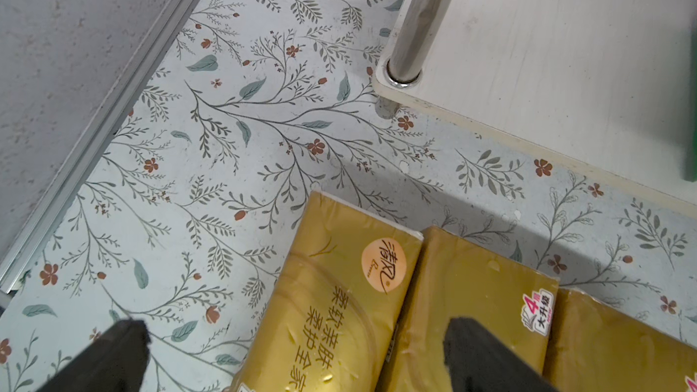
Suppose the outermost gold pack near (302,385) gets carried past the end gold pack near (632,377) to its far side. Would it go left or right across the image?
(1) right
(2) left
Answer: (1) right
A lid slides in horizontally and hides the end gold pack near (632,377) only after hiding the outermost gold pack near (302,385). From which side of the image does it enter: right or left?
(1) left
(2) right
Answer: (1) left
